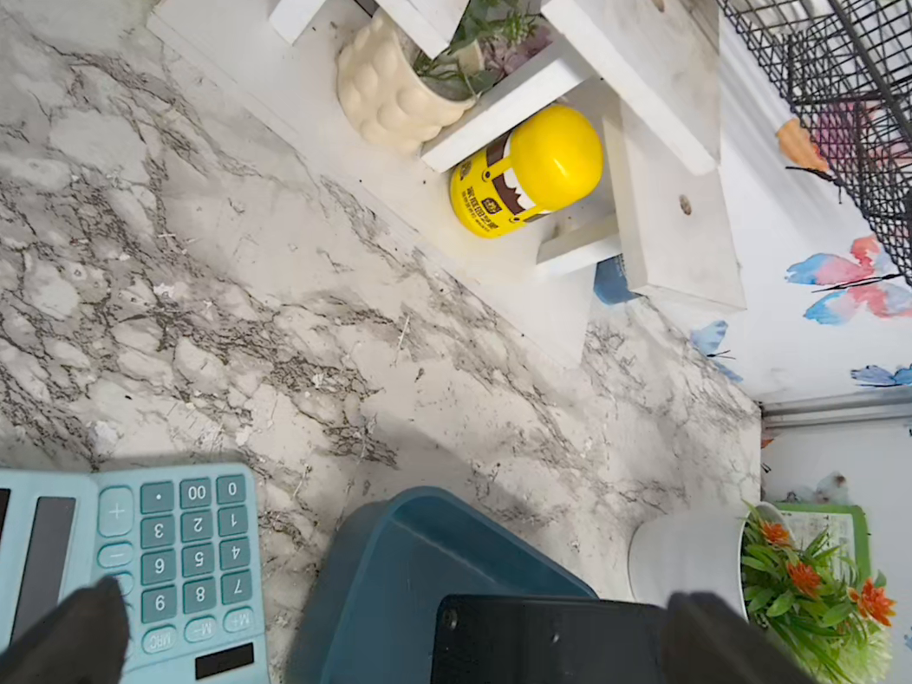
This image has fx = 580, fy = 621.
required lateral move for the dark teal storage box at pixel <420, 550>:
right
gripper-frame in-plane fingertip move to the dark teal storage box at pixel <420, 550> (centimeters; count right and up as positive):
2.3, -27.2
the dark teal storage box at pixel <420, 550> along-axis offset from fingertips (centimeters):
24.4
